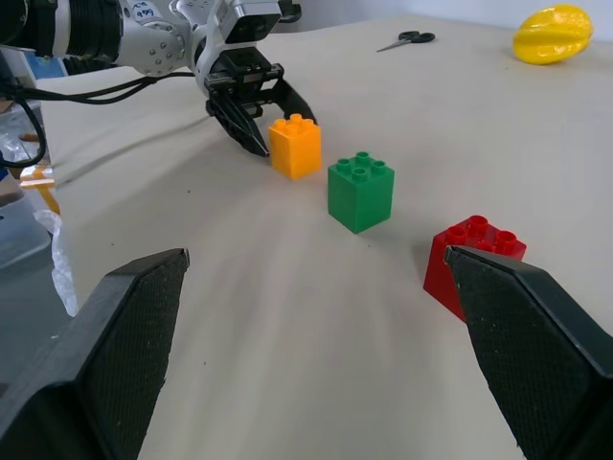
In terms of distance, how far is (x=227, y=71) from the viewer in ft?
1.084

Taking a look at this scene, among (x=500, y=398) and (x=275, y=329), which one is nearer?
(x=500, y=398)

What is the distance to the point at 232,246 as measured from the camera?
252mm

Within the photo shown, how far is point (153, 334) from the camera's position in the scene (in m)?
0.078

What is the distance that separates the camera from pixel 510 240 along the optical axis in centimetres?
18.4

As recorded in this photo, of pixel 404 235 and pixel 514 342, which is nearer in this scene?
pixel 514 342

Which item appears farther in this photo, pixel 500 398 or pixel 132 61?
pixel 132 61

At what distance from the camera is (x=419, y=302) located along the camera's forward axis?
8.03 inches

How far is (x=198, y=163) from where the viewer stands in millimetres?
351

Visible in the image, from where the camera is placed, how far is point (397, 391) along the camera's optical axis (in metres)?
0.164

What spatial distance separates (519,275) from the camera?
74 millimetres

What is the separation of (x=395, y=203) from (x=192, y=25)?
25.3 centimetres

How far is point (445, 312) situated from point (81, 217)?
269 mm

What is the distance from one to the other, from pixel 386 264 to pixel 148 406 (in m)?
0.176

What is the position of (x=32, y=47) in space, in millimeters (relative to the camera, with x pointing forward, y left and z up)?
(301, 214, 143)

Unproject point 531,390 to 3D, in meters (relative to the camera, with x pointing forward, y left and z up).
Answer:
(0.068, -0.042, -0.030)

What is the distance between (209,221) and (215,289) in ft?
0.231

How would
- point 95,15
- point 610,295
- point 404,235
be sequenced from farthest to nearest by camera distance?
1. point 95,15
2. point 404,235
3. point 610,295

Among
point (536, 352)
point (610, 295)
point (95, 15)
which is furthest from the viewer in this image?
point (95, 15)

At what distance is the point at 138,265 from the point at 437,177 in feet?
0.869

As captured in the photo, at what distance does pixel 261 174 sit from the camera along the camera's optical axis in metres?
0.327

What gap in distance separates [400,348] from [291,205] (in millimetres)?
140

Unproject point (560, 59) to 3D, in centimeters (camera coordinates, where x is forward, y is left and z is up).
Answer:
(50.6, -35.2, 22.5)
